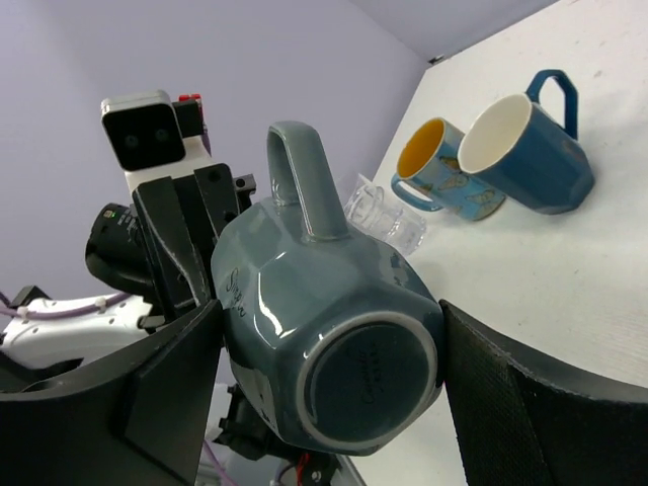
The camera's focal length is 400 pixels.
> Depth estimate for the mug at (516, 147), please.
32.9 cm
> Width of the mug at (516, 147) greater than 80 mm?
Yes
